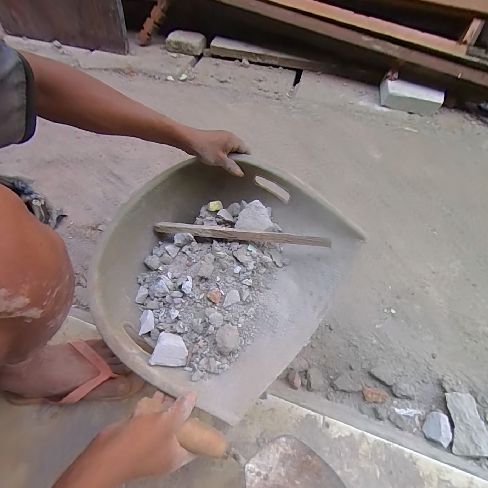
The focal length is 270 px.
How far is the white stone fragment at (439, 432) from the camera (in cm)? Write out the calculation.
Edges: (439, 411), (439, 444)
Actual size ≈ 7.4 cm
Size in pixels = 444 - 411 = 33 px
Distance = focal length * actual size / size in pixels = 270 * 7.4 / 33 = 60.5 cm
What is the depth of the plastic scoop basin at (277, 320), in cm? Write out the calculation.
Edges: (285, 170), (149, 383)
Actual size ≈ 45.0 cm
Size in pixels = sqrt((285 - 149)^2 + (383 - 170)^2) = 253 px
Distance = focal length * actual size / size in pixels = 270 * 45.0 / 253 = 48.0 cm
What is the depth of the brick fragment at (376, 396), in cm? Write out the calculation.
Edges: (362, 394), (387, 396)
Actual size ≈ 6.2 cm
Size in pixels = sqrt((387 - 362)^2 + (396 - 394)^2) = 25 px
Distance = focal length * actual size / size in pixels = 270 * 6.2 / 25 = 67.0 cm
